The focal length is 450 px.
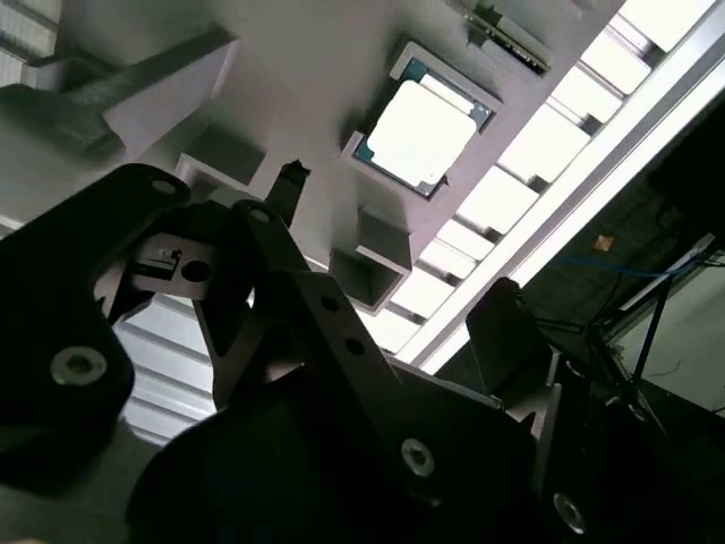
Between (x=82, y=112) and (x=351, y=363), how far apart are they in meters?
0.09

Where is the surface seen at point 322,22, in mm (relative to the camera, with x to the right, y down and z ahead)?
(-18, -112, 203)

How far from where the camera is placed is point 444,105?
21.1 centimetres

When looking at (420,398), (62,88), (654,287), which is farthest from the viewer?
(654,287)

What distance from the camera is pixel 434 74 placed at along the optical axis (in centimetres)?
20.7

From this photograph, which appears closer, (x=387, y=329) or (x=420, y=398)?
(x=420, y=398)

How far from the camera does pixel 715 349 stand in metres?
1.25

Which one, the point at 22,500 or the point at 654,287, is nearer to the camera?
the point at 22,500

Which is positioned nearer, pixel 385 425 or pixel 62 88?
pixel 385 425

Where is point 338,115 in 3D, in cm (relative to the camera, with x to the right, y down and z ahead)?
(-1.2, -7.8, 22.8)

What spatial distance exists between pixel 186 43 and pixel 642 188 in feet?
4.00

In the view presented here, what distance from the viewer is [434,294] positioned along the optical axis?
0.30 m

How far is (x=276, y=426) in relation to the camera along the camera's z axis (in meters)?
0.07

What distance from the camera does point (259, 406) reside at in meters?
0.07

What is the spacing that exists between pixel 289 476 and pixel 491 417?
1.77 inches

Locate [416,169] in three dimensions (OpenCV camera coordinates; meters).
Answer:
(0.028, -0.050, 0.228)

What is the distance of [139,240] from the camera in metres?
0.09

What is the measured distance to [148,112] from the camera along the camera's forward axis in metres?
0.14

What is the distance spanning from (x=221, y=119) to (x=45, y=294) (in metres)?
0.18

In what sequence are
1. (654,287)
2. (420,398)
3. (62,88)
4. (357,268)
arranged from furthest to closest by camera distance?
(654,287)
(357,268)
(62,88)
(420,398)

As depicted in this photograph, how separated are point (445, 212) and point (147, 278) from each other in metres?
0.19

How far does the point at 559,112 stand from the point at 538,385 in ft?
0.57

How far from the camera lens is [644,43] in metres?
0.21
